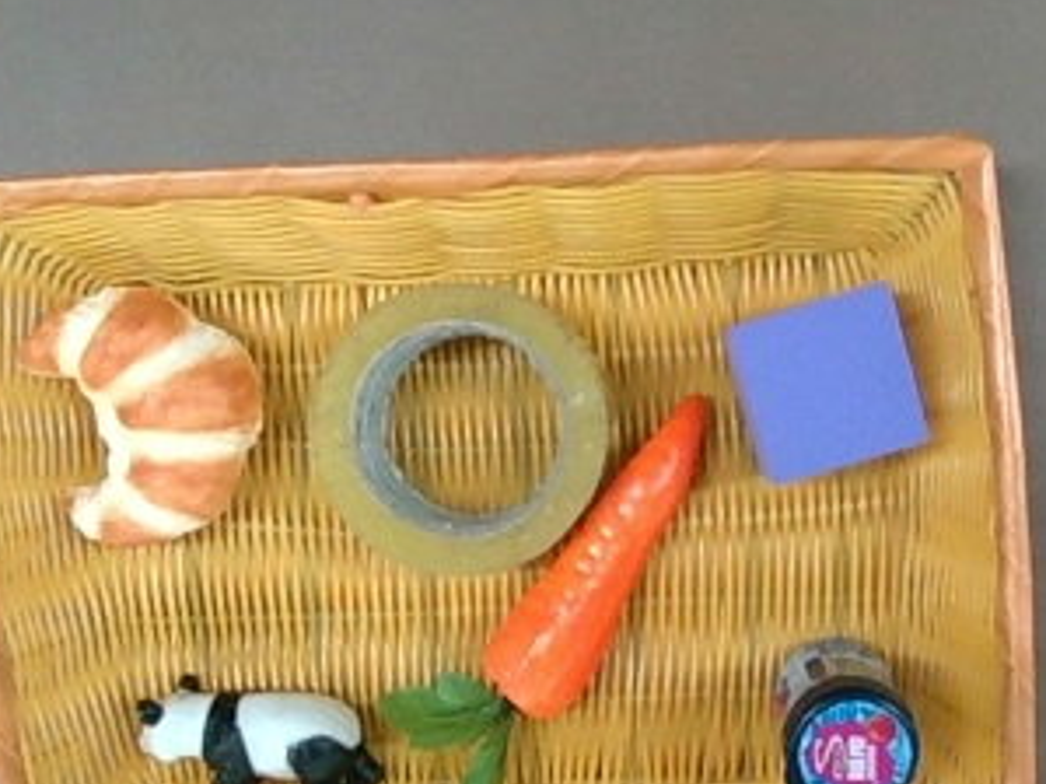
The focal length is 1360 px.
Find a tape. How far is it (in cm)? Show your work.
Pixel: (351, 407)
Endpoints: (309, 428), (606, 428)
Size in pixels = 606 - 309 = 297 px
Actual size ≈ 11.1 cm
Depth = focal length · actual size / size in pixels = 1360 · 11.1 / 297 = 50.8 cm
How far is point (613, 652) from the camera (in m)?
0.564
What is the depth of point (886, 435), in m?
0.490
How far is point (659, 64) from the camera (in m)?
0.545
